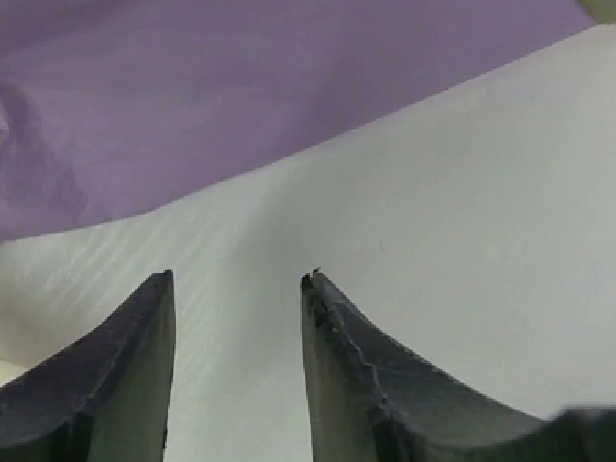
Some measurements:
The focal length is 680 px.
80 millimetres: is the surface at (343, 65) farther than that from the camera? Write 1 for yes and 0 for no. 1
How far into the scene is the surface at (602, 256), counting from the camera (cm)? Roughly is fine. 23 centimetres
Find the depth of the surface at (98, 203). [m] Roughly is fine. 0.18 metres
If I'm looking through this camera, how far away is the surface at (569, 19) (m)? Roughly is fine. 0.16 metres
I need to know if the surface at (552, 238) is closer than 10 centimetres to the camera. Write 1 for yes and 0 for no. 0
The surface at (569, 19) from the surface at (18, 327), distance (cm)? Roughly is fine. 17 centimetres
